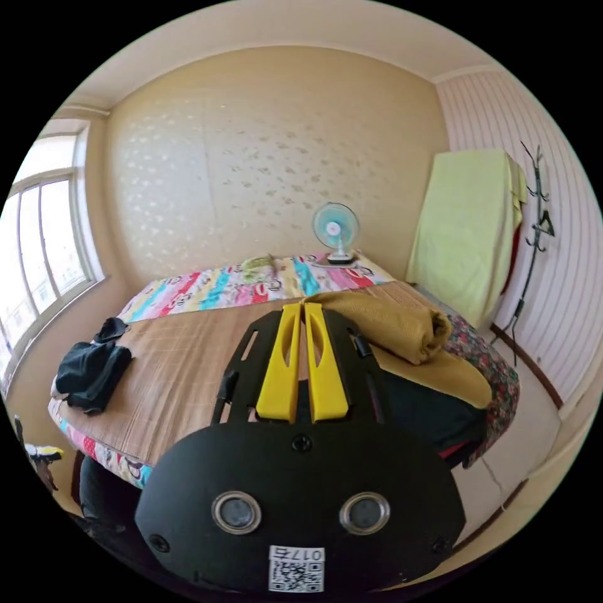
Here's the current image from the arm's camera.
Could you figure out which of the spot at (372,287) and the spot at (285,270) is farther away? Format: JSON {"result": "spot at (285,270)"}
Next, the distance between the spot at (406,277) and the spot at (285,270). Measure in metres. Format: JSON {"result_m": 1.61}
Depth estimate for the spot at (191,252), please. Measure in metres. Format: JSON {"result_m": 1.56}
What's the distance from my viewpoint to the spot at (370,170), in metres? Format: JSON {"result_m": 1.37}
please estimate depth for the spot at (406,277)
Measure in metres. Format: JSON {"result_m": 2.05}
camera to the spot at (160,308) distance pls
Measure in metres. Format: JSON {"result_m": 1.11}
